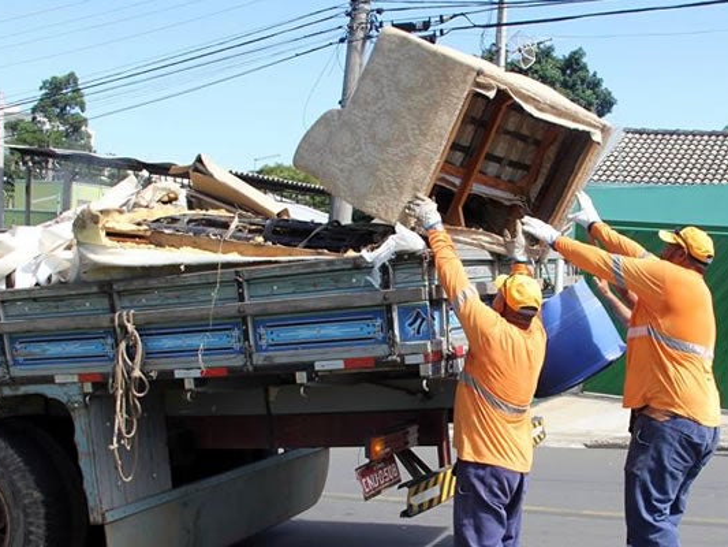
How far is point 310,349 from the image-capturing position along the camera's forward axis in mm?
4360

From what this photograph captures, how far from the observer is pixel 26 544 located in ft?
16.3

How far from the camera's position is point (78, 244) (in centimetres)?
481

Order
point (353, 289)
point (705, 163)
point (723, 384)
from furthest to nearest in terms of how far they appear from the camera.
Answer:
point (705, 163), point (723, 384), point (353, 289)

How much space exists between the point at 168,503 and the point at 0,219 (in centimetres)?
2265

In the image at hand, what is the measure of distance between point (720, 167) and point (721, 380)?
1118 cm

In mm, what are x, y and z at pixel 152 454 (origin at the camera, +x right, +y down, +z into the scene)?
(-1175, 1004, 5270)

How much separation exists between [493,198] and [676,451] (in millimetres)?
1650

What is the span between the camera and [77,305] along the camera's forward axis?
490cm

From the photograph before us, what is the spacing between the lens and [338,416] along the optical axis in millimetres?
5155

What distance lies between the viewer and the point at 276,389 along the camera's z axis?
516 cm

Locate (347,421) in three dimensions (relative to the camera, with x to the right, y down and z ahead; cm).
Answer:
(-9, 80, 515)

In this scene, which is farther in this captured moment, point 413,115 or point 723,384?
point 723,384

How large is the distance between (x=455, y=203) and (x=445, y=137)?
2.30 feet

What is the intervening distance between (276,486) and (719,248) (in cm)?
767

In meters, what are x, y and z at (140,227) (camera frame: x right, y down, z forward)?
(-1.24, -0.25, 5.25)

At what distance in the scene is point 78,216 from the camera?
486 cm

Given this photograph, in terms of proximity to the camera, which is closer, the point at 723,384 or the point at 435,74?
the point at 435,74

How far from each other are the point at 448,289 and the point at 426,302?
0.41 feet

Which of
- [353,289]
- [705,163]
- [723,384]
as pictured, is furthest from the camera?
[705,163]

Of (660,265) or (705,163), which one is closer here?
(660,265)

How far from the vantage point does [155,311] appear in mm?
4663

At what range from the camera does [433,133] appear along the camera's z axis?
14.3 feet
